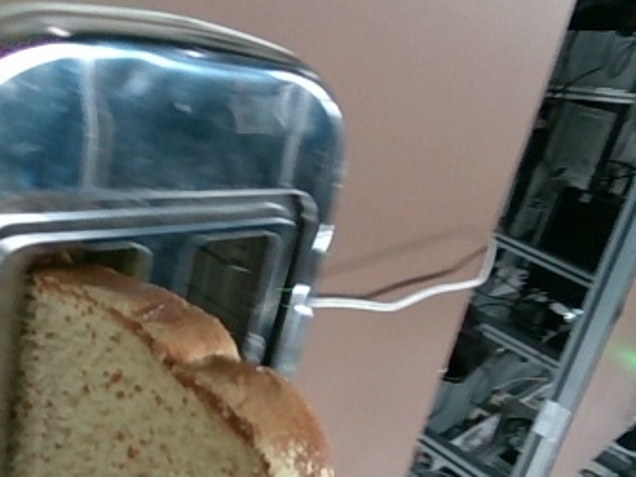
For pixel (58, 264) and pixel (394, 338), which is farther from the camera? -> Pixel (394, 338) is further.
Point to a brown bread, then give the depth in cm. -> (138, 474), 16.7 cm
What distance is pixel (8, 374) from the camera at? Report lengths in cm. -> It's roughly 18.2 cm from the lens.
